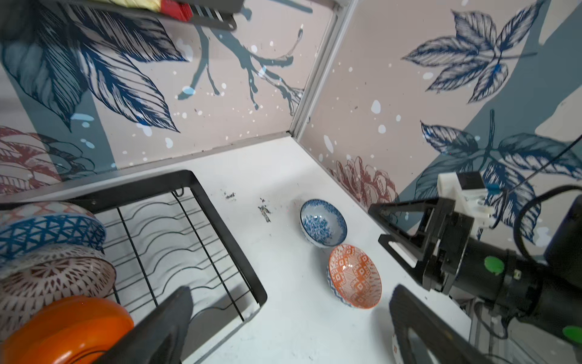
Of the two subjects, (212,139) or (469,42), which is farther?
(212,139)

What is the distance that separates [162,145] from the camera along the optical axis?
0.51 m

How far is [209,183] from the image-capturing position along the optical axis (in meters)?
0.50

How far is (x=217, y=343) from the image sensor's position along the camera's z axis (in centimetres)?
30.3

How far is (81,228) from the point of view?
10.51 inches

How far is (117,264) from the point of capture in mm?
312

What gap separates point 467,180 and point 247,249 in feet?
1.25

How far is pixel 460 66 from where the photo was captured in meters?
0.44

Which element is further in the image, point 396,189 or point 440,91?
point 396,189

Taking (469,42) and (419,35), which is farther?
(419,35)

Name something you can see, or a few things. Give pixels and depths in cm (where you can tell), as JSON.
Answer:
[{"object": "plain orange bowl", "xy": [66, 328], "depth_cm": 19.1}, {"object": "dark blue geometric bowl", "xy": [47, 233], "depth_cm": 24.3}, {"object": "black wire dish rack", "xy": [226, 227]}, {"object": "radial-patterned bowl", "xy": [53, 281], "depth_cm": 26.7}]

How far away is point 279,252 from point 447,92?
1.670 feet

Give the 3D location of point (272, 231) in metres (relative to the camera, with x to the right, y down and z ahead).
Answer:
(-0.041, 0.116, 0.472)

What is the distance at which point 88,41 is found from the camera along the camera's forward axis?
32.1cm

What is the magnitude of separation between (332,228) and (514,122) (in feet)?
1.39

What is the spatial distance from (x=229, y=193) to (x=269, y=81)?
0.33 metres

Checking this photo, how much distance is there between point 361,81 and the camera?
60.0 cm

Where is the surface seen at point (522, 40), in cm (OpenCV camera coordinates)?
(42.5, -23.3, 37.2)
